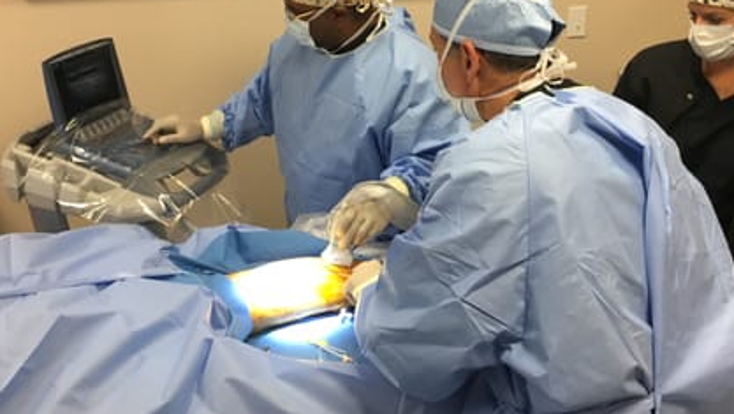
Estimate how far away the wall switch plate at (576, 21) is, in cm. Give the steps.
Endpoints: (577, 5), (575, 38)
True size ≈ 10.2 cm
Apparent size = √((577 - 575)² + (38 - 5)²) = 33 px
Focal length ≈ 770 px
Distance = focal length × true size / apparent size = 770 × 10.2 / 33 = 238.0 cm
